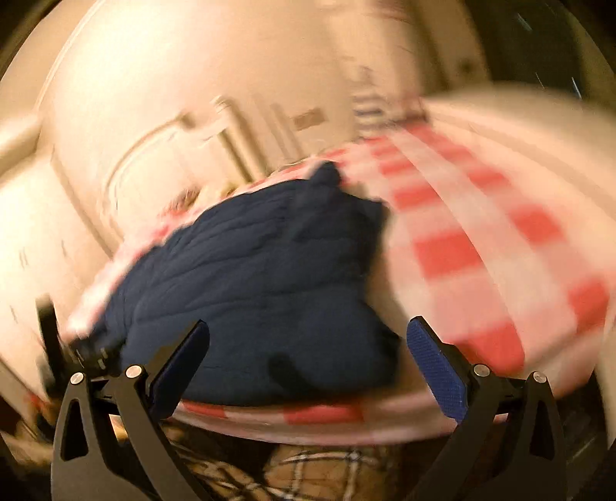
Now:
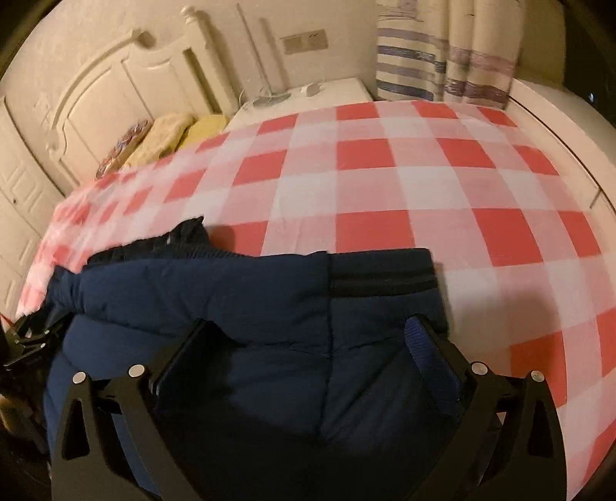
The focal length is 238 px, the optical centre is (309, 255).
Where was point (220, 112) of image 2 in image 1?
[253, 181]
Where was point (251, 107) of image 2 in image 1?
[278, 171]
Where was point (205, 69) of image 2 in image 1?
[238, 147]
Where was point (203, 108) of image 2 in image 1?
[239, 179]
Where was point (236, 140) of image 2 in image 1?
[272, 179]
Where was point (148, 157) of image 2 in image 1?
[200, 213]
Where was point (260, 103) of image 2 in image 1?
[283, 170]
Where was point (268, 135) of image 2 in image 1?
[289, 172]
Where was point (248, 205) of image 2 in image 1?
hidden
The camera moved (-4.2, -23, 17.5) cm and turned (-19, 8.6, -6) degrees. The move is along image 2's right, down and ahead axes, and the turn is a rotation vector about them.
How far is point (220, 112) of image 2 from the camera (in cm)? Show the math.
Same point in image 1: (253, 181)
Lens distortion: too large to triangulate
Estimated depth ≈ 88.6 cm
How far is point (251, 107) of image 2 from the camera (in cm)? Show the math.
Same point in image 1: (278, 171)
Lens distortion: too large to triangulate
Estimated depth ≈ 79.0 cm
